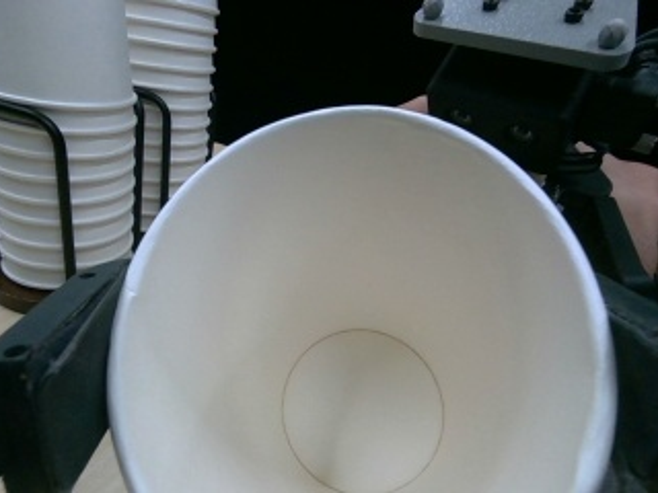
Of the cup at (x=362, y=309) and the stacked cups at (x=46, y=155), the one sitting further away is the stacked cups.
The depth of the surface at (x=656, y=360) is 62 millimetres.
The real-world distance between the stacked cups at (x=46, y=155) and the cup at (x=362, y=309) is approximately 211 millimetres.
Of the surface at (x=290, y=153) and the surface at (x=60, y=171), the camera is farther from the surface at (x=60, y=171).
Looking through the camera, the surface at (x=424, y=196) is about 92 millimetres away.
The surface at (x=85, y=450) has a depth from the camera of 68 millimetres.
Between the surface at (x=465, y=89) and the surface at (x=436, y=383), the one closer to the camera is the surface at (x=436, y=383).
